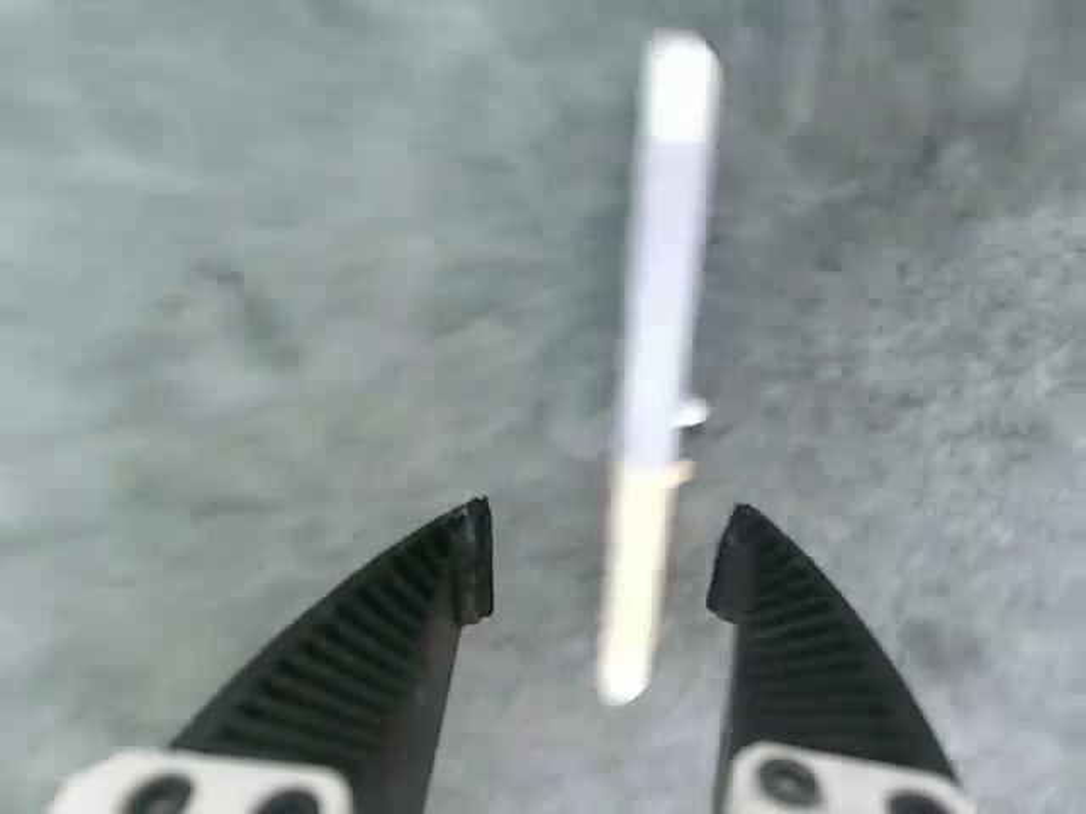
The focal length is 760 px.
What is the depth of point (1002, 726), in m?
0.186
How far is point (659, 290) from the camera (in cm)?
13.4
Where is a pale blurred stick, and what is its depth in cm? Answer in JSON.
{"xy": [662, 304], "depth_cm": 13.5}
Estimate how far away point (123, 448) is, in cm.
16.2
